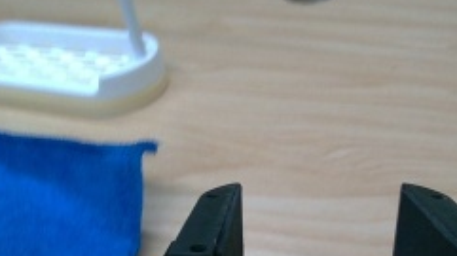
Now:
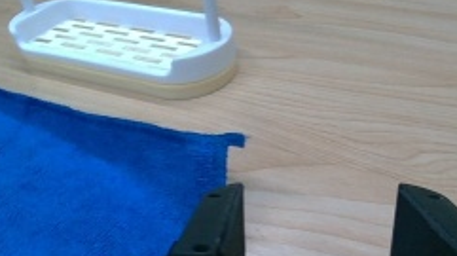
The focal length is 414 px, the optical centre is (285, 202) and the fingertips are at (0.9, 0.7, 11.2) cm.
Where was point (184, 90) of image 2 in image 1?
[115, 106]
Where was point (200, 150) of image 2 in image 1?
[116, 160]
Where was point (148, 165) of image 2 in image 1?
[74, 179]
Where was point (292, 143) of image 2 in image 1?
[218, 148]
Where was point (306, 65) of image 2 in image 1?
[234, 75]
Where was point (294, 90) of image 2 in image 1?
[222, 98]
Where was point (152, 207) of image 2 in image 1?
[80, 219]
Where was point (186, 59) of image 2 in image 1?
[113, 76]
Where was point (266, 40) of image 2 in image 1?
[197, 54]
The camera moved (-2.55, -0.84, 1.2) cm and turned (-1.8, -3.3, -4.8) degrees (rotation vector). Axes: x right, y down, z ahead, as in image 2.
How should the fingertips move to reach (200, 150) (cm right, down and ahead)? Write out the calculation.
Match in image 1: (116, 160)
Lens distortion: small
Corrected for the turn = (116, 160) rotated by (1.8, 3.3, 4.8) degrees = (147, 135)
Disparity in x = 147 − 200 = -53 px
Pixels from centre = 147 − 285 = -138 px
Depth = (focal length × move right − pixels from centre × move ahead) ÷ disparity = (414 × (-2.55) − (-138) × 1.2) ÷ (-53) = (-1055.7 − (-165.6)) ÷ (-53) = -890.1 ÷ (-53) = 16.8 cm
Right of the camera = (x − centre x) × depth ÷ focal length = (200 − 285) × 16.8 ÷ 414 = -3.4 cm
Down from the camera = (y − centre y) × depth ÷ focal length = (150 − 202) × 16.8 ÷ 414 = -2.1 cm
Offset = (right, down, depth) − fingertips = (-3.4, -2.1, 16.8) − (0.9, 0.7, 11.2) = (-4.3, -2.8, 5.6) cm
If I closed now, would that point be between the fingertips? no
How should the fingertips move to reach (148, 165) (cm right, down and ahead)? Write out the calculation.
Match in image 1: (74, 179)
Lens distortion: small
Corrected for the turn = (74, 179) rotated by (1.8, 3.3, 4.8) degrees = (106, 151)
Disparity in x = 106 − 148 = -42 px
Pixels from centre = 106 − 285 = -179 px
Depth = (focal length × move right − pixels from centre × move ahead) ÷ disparity = (414 × (-2.55) − (-179) × 1.2) ÷ (-42) = (-1055.7 − (-214.8)) ÷ (-42) = -840.9 ÷ (-42) = 20.0 cm
Right of the camera = (x − centre x) × depth ÷ focal length = (148 − 285) × 20.0 ÷ 414 = -6.6 cm
Down from the camera = (y − centre y) × depth ÷ focal length = (165 − 202) × 20.0 ÷ 414 = -1.8 cm
Offset = (right, down, depth) − fingertips = (-6.6, -1.8, 20.0) − (0.9, 0.7, 11.2) = (-7.5, -2.5, 8.8) cm
If I closed now, would that point be between the fingertips? no
